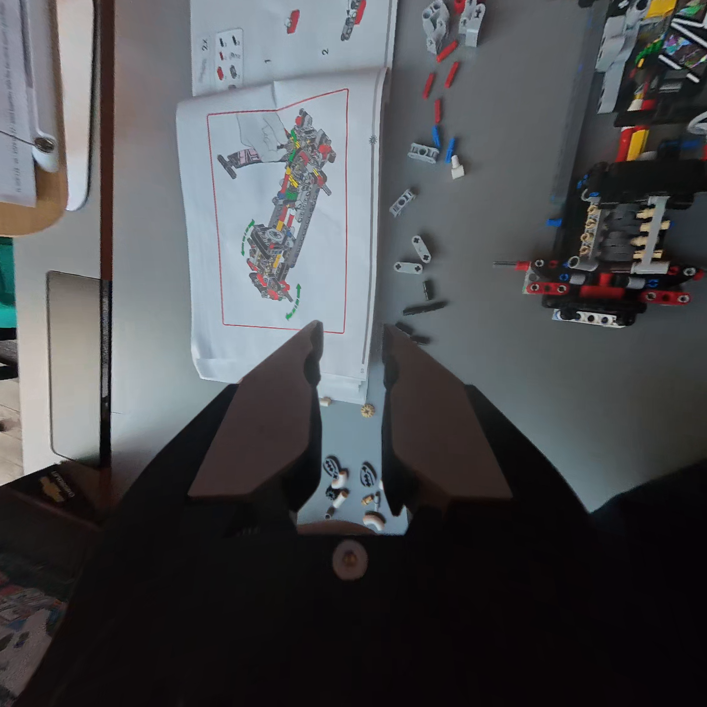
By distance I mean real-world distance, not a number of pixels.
Input: Let me check the distance from the point at (516, 147) to the point at (125, 503).
Output: About 29.2cm, straight-line.
Input: Which of these is closer to the viewer: the point at (116, 47) or the point at (604, 90)?
Output: The closer one is the point at (604, 90).
Input: What depth would a depth sensor at the camera report for the point at (125, 503)?
Output: It's about 6.2cm away.
Input: Which is farther away in this picture, the point at (302, 479) or the point at (516, 147)?
Output: The more distant is the point at (516, 147).
Input: Could you work out the distance between the point at (302, 479) and the point at (37, 145)?
Output: Roughly 36.5cm.
